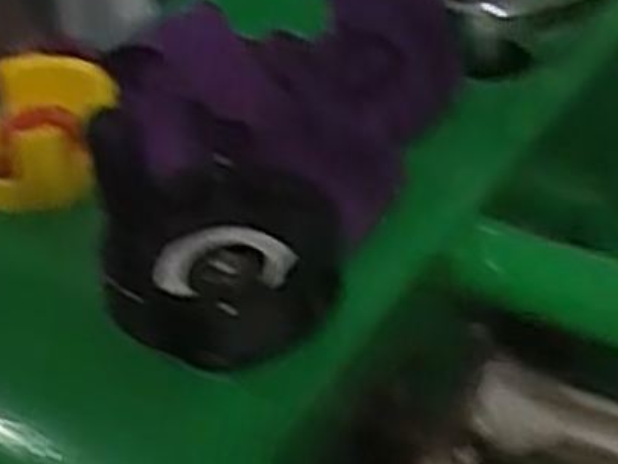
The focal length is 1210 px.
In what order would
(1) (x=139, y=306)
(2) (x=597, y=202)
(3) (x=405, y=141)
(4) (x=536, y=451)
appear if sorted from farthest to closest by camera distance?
(2) (x=597, y=202), (3) (x=405, y=141), (4) (x=536, y=451), (1) (x=139, y=306)

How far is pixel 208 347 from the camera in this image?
477 mm

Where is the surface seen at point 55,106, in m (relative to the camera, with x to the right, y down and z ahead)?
(-0.129, -0.064, 0.632)

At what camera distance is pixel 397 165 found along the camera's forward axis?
60.1 cm

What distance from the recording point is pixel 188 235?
0.50 metres

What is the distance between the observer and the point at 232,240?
506 millimetres

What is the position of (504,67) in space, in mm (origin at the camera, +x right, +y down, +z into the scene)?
(111, -93, 683)

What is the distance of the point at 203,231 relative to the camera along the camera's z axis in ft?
1.65

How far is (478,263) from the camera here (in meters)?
0.58

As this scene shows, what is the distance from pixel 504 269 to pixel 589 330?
50mm

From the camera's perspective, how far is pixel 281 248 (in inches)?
19.97

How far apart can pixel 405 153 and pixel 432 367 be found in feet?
0.37

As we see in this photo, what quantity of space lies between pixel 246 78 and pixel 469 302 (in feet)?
0.50

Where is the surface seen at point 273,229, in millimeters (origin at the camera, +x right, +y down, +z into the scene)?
(-15, -1, 519)

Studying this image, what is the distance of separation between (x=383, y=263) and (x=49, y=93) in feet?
0.65

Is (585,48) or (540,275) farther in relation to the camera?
(585,48)

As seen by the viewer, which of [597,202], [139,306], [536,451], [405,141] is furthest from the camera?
[597,202]

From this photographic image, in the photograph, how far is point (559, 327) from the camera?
559 millimetres

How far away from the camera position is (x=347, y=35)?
0.62 m

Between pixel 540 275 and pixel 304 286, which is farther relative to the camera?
pixel 540 275

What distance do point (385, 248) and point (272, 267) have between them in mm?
92

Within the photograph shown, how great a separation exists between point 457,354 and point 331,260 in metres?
0.09
